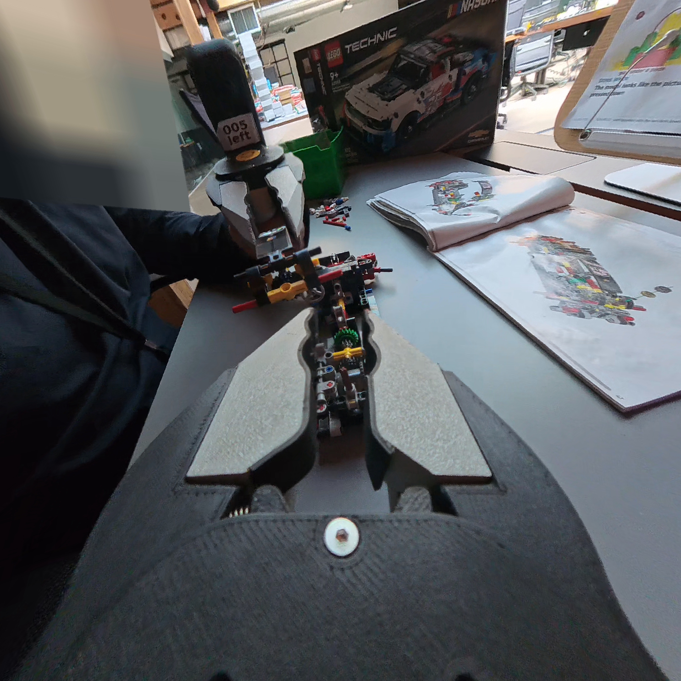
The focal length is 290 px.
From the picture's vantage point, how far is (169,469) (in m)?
0.064

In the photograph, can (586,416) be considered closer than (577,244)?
Yes

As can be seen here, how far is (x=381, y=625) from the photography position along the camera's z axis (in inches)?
1.59

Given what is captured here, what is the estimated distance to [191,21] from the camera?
3922 millimetres

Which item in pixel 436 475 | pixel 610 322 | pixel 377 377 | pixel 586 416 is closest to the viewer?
pixel 436 475

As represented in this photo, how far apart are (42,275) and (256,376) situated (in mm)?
308

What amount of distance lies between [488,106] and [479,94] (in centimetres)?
3.3

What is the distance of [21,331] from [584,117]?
0.632 metres

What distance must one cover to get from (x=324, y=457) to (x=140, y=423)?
0.230 m

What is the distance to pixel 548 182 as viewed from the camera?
370 millimetres

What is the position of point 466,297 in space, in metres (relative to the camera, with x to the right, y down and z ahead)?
(0.129, -0.044, 0.293)

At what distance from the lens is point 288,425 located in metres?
0.075

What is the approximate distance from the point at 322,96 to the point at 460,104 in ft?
1.107

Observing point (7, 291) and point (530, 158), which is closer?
point (7, 291)

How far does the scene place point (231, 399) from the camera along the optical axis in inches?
3.26

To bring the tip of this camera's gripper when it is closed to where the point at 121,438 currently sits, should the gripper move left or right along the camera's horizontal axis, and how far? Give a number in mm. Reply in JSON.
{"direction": "left", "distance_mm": 219}

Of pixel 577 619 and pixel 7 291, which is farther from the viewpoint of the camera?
pixel 7 291

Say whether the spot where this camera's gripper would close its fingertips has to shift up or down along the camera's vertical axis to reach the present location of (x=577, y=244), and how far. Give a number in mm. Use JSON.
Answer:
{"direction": "up", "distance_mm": 88}

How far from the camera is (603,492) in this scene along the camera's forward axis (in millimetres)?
152

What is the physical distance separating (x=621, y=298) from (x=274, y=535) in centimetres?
32.1

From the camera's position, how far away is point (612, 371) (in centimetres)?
19.6

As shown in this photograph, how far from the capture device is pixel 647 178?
37.6cm

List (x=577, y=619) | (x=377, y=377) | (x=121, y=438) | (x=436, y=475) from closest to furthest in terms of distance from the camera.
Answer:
1. (x=577, y=619)
2. (x=436, y=475)
3. (x=377, y=377)
4. (x=121, y=438)

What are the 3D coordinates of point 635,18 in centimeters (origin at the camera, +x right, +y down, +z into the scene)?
(32.2, -35.1, 31.2)

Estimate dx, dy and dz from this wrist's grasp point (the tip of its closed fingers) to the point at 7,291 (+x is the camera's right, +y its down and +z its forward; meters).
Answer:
(-0.266, -0.026, 0.076)

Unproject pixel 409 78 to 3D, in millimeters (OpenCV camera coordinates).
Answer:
(157, -596, 650)

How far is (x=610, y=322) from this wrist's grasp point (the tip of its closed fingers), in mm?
226
